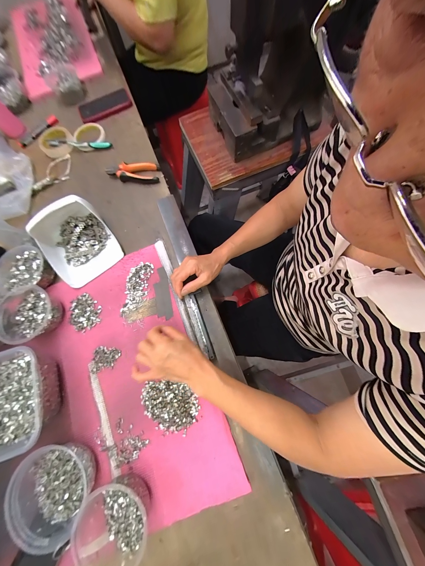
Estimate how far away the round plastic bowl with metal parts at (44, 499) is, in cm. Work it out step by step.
Edges: (72, 443), (23, 551)
Real span parallel to the image plane ≈ 20.5 cm
Span in pixels = sqrt((72 - 23)^2 + (551 - 443)^2) = 119 px
Focal length ≈ 180 px
Distance = focal length * real span / span in pixels = 180 * 20.5 / 119 = 31.0 cm
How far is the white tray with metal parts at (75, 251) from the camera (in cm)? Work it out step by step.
Edges: (48, 204), (99, 275)
Real span parallel to the image plane ≈ 20.6 cm
Span in pixels = sqrt((99 - 48)^2 + (275 - 204)^2) = 87 px
Distance = focal length * real span / span in pixels = 180 * 20.6 / 87 = 42.6 cm
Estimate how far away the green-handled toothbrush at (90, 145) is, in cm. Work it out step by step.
Edges: (47, 143), (112, 146)
Real span parallel to the image plane ≈ 19.3 cm
Span in pixels = sqrt((112 - 47)^2 + (146 - 143)^2) = 65 px
Distance = focal length * real span / span in pixels = 180 * 19.3 / 65 = 53.4 cm
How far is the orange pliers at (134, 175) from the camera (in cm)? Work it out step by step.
Edges: (106, 171), (159, 170)
Real span parallel to the image plane ≈ 15.0 cm
Span in pixels = sqrt((159 - 106)^2 + (171 - 170)^2) = 53 px
Distance = focal length * real span / span in pixels = 180 * 15.0 / 53 = 50.9 cm
